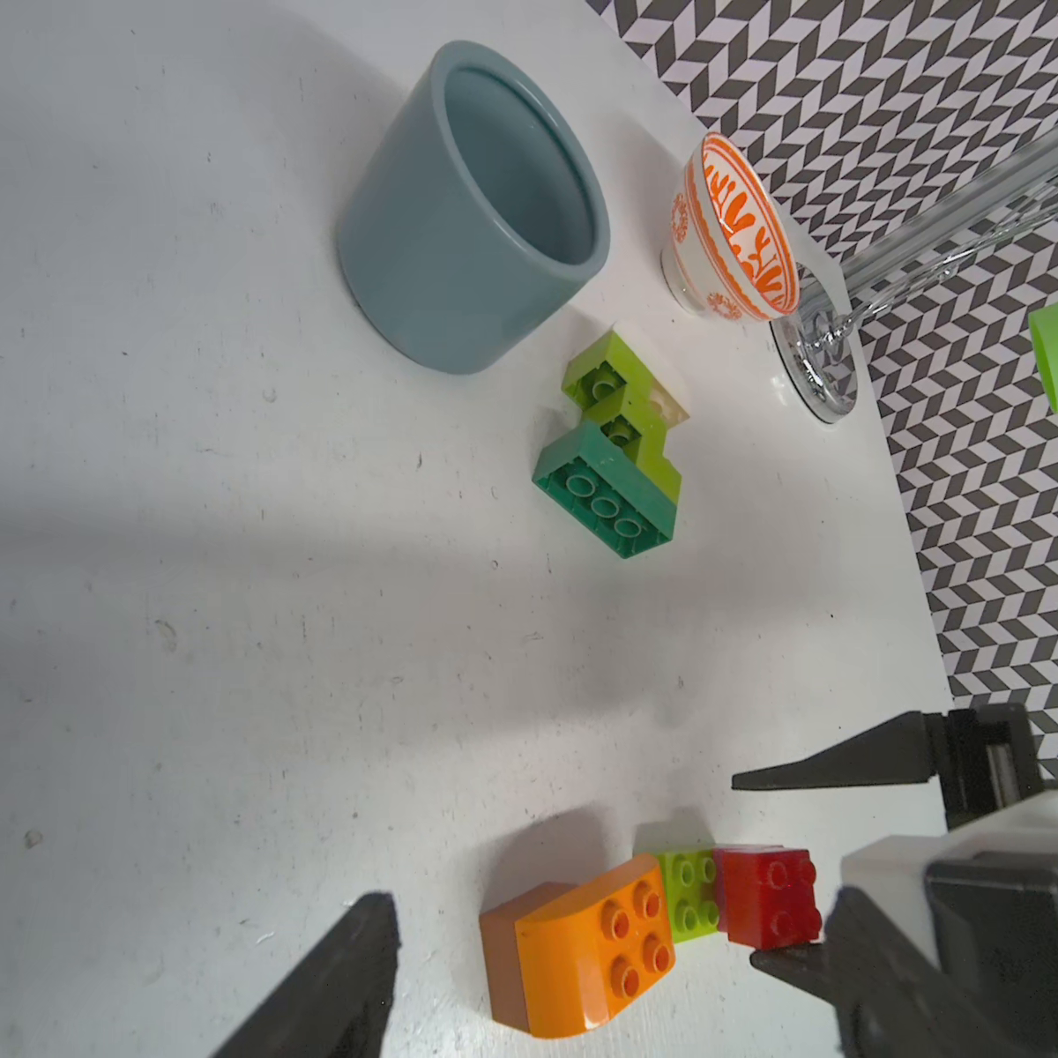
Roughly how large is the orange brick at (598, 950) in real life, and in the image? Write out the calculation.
Actual size: about 5.5 cm
Opposite edges: (523, 988), (667, 916)
Size in the image = sqrt((667 - 523)^2 + (988 - 916)^2) = 161 px
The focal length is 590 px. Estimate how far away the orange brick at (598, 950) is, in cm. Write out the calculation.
Depth = focal length * actual size / size in the image = 590 * 5.5 / 161 = 20.2 cm
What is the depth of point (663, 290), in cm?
40.9
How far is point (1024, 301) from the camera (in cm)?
67.2
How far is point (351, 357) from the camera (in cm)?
21.9
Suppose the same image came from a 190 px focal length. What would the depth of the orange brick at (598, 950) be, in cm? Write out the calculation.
Depth = focal length * actual size / size in the image = 190 * 5.5 / 161 = 6.5 cm
